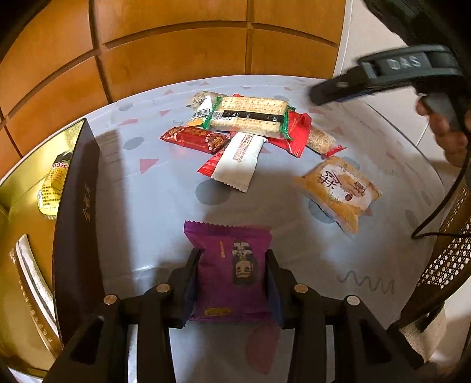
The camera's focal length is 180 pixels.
> The white sachet located at column 238, row 160 and the glossy purple snack packet located at column 232, row 265: which one is nearer to the camera?
the glossy purple snack packet
> The gold-lined black box located at column 76, row 206 is how far from the camera (millimeters)?
approx. 101 mm
> Need to know the nearer one: the cracker bar located at column 250, row 116 or the orange square packet located at column 338, row 191.
the orange square packet
